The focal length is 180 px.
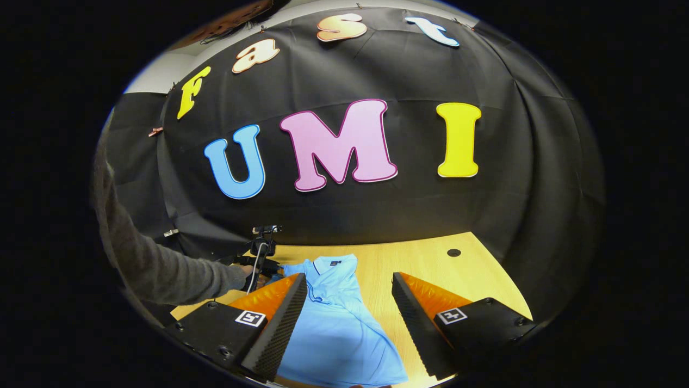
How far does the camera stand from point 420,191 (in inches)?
23.36

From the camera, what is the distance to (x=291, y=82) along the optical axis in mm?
475

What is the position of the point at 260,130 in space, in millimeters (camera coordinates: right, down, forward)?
(-311, -270, 556)

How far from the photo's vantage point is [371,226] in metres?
0.691

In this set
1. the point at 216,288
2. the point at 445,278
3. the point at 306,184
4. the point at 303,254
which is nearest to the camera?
the point at 216,288

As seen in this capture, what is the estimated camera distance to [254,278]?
383 mm

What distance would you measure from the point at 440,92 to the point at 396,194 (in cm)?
45.5

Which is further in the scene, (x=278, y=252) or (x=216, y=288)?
(x=278, y=252)

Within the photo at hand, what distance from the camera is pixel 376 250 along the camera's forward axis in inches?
28.34

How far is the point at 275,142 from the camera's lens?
57.4 cm

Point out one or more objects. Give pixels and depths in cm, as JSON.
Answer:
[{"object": "light-blue polo shirt", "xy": [334, 330], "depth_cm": 32.7}]

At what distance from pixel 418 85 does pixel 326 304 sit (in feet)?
2.789

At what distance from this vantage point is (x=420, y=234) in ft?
2.246

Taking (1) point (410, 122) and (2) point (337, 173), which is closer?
(1) point (410, 122)

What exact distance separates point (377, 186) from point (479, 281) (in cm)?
53.3

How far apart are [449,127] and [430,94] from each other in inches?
5.73

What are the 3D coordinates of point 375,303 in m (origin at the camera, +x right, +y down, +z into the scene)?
(0.092, 0.369, 0.418)

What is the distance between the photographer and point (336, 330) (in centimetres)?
32.5
